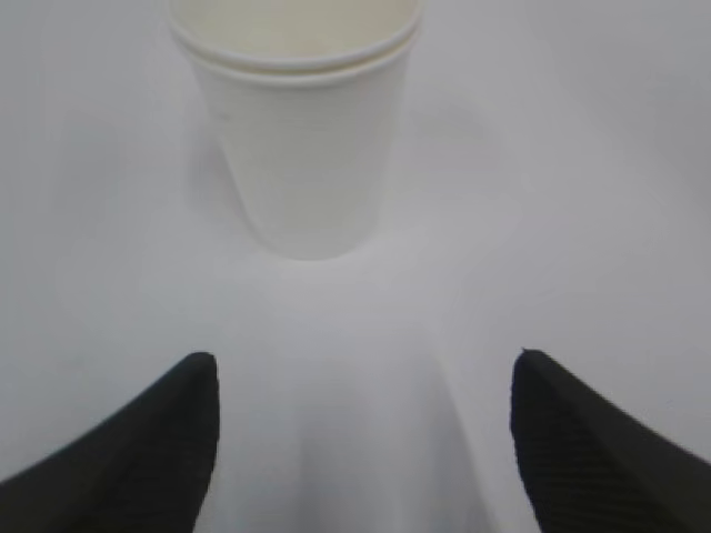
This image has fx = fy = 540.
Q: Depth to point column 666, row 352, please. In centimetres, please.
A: 17.9 centimetres
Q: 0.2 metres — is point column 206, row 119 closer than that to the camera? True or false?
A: False
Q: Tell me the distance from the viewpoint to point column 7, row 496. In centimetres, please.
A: 6.7 centimetres
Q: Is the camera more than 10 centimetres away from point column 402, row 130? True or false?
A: True
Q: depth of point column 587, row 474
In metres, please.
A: 0.083 metres
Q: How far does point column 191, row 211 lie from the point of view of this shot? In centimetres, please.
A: 22.4 centimetres
